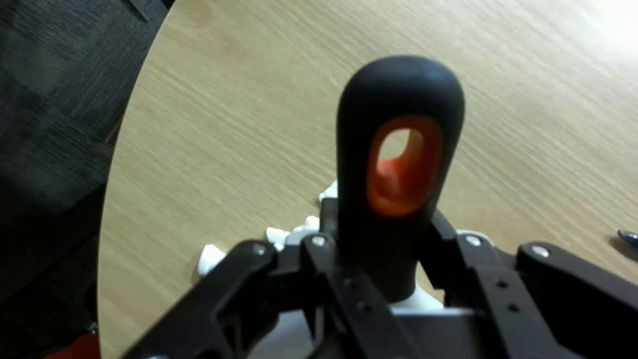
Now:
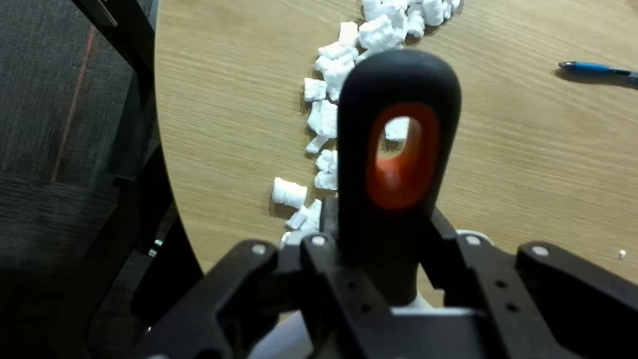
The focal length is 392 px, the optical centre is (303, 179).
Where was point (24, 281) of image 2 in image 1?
[47, 221]
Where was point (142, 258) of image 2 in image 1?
hidden
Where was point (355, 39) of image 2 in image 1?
hidden
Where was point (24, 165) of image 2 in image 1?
[89, 118]
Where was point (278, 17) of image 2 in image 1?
[285, 64]
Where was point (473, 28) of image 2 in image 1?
[517, 147]
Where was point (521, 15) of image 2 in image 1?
[588, 152]
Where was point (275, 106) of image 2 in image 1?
[244, 158]
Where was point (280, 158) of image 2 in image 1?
[226, 217]
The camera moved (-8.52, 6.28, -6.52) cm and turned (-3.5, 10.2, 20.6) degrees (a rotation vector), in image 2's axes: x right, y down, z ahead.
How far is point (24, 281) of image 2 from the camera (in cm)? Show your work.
In image 1: (47, 221)
Lens distortion: small
Corrected for the turn = (47, 221) rotated by (3.5, -10.2, -20.6) degrees = (-28, 314)
Shift in x = -28 − 24 = -52 px
Pixels from centre = -28 − 303 = -331 px
Depth = (focal length × move right − pixels from centre × move ahead) / shift = (392 × (-8.52) − (-331) × (-6.52)) / (-52) = (-3339.84 − 2158.12) / (-52) = -5497.96 / (-52) = 105.7 cm
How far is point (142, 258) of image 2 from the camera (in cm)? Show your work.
In image 1: hidden, so can't triangulate
Depth by eye ≈ 107.7 cm
